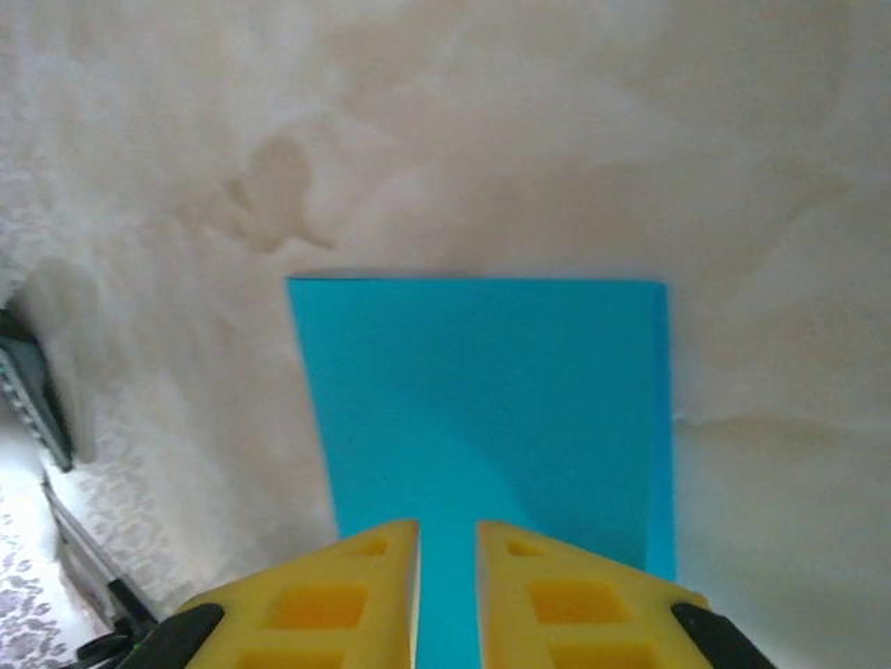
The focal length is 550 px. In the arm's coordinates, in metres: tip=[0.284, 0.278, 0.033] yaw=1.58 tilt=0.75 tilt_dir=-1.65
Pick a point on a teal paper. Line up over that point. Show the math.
Teal paper: at (475, 397)
Where the gripper would land: (521, 490)
Offset right in the picture ≈ -0.012 m
Offset up in the picture ≈ 0.016 m
Picture right, in the arm's axes = (cos(yaw), sin(yaw)) = (cos(1.58), sin(1.58)) = (-0.009, 1.000)
Picture up, in the arm's axes = (-sin(yaw), cos(yaw)) = (-1.000, -0.009)
Move = offset right × picture right + offset up × picture up = -0.012 × (-0.009, 1.000) + 0.016 × (-1.000, -0.009) = (-0.016, -0.012) m
Goal = tip + move = (0.284, 0.278) + (-0.016, -0.012) = (0.268, 0.266) m
Distance to move = √((-0.016)² + (-0.012)²) = 0.02000 m
Lined up before the move (within 0.02 m)? 0.02000 ≥ 0.02, so no
